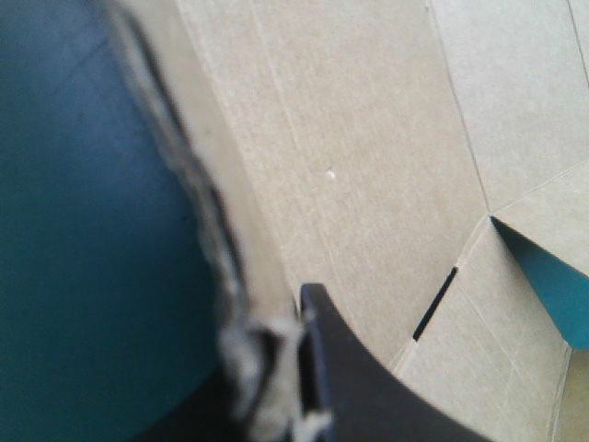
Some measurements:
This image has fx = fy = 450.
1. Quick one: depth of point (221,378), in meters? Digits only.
0.08
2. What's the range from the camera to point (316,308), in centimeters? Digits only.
10
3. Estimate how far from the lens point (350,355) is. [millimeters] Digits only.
82
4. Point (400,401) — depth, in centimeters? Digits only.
7
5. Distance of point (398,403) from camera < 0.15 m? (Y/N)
Y
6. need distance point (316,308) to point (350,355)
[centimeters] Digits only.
2
